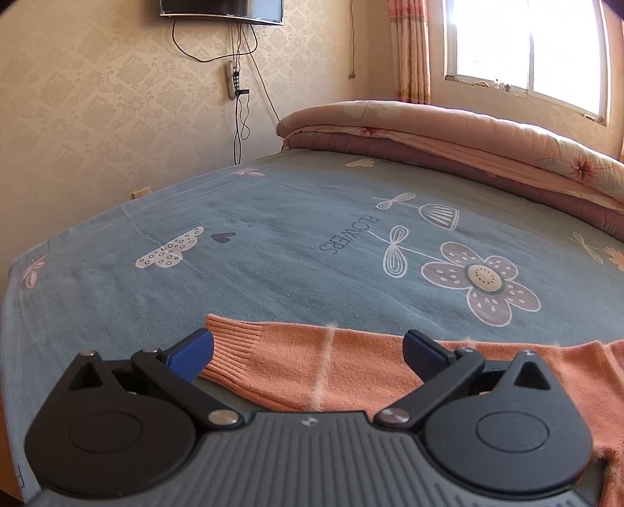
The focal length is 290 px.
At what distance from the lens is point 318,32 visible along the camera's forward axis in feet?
5.04

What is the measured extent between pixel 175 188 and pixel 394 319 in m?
0.63

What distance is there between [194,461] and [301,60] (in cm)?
202.0

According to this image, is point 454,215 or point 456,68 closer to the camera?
point 454,215

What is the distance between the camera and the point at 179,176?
1.26 meters

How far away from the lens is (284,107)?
1604 millimetres

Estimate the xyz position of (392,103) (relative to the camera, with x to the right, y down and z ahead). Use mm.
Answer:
(260, -499, 782)

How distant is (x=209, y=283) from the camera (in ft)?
1.15

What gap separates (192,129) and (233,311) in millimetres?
1243

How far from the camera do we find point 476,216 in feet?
1.65

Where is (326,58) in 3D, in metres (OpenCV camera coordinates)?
(0.126, -1.459, 1.701)

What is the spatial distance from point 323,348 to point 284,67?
1776mm

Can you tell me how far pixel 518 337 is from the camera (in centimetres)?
25.1

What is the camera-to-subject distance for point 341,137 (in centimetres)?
90.6

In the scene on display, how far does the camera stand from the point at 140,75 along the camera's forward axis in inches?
35.51

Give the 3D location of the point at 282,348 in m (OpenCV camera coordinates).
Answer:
(-0.024, 0.078, 0.255)

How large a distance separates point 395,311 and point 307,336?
100 millimetres

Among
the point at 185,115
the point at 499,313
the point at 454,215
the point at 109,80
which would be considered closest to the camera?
the point at 499,313

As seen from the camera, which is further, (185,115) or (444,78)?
(444,78)

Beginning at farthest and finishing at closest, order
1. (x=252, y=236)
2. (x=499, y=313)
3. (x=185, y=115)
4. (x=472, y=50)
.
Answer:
(x=472, y=50) > (x=185, y=115) > (x=252, y=236) > (x=499, y=313)

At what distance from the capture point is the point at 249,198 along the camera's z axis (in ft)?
1.92

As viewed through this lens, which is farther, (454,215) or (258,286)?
(454,215)

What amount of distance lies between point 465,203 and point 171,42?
4.426 feet
